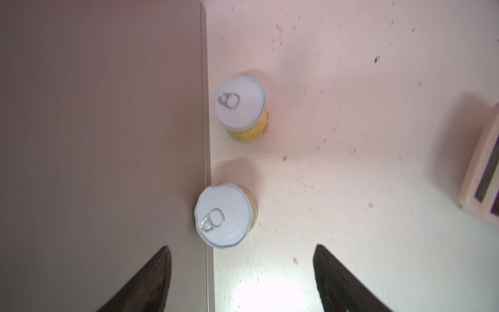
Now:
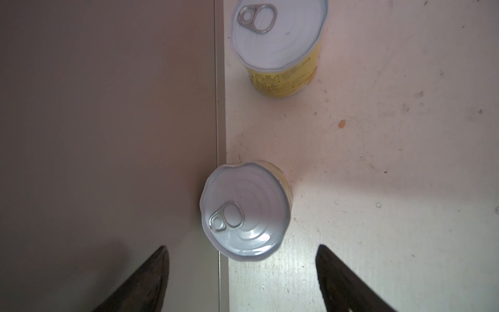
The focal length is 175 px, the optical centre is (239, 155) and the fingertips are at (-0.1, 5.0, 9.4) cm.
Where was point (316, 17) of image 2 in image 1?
[260, 102]
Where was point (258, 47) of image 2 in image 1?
[230, 116]
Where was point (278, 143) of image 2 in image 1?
[246, 171]
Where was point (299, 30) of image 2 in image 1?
[252, 108]
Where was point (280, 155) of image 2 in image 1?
[248, 179]
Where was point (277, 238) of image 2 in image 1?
[245, 231]
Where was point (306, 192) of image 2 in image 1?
[266, 204]
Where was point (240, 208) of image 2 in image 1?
[221, 213]
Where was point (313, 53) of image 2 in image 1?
[261, 120]
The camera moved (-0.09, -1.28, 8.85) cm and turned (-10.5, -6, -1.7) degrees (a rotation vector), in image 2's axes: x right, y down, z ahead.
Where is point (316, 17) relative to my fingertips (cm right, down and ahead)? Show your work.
In image 1: (260, 102)
Lens distortion: small
Corrected for the turn = (260, 102) rotated by (10.5, 6, 1.7) degrees = (284, 64)
Disparity in y = 64 − 17 = 47 px
Pixels from centre = 64 − 155 = -91 px
Depth = (focal length × move down − pixels from centre × move ahead) ÷ disparity = (175 × (-1.28) − (-91) × 8.85) ÷ 47 = (-224 − (-805.35)) ÷ 47 = 581.35 ÷ 47 = 12.4 cm
Right of the camera ≈ 5.5 cm
Down from the camera ≈ -9.2 cm
From the fingertips = (right, down, depth) − fingertips = (5.5, -9.2, 12.4) − (-0.1, 5.0, 9.4) = (5.6, -14.2, 3.0) cm
If I closed now, would that point be between the fingertips? no
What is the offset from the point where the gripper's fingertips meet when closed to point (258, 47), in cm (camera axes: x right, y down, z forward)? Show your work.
In image 1: (230, 116)
Lens distortion: small
Corrected for the turn = (230, 116) rotated by (10.5, 6, 1.7) degrees = (250, 80)
Disparity in y = 80 − 47 = 33 px
Pixels from centre = 80 − 155 = -75 px
Depth = (focal length × move down − pixels from centre × move ahead) ÷ disparity = (175 × (-1.28) − (-75) × 8.85) ÷ 33 = (-224 − (-663.75)) ÷ 33 = 439.75 ÷ 33 = 13.3 cm
Right of the camera ≈ 1.5 cm
Down from the camera ≈ -7.7 cm
From the fingertips = (right, down, depth) − fingertips = (1.5, -7.7, 13.3) − (-0.1, 5.0, 9.4) = (1.6, -12.7, 3.9) cm
If I closed now, would that point be between the fingertips? no
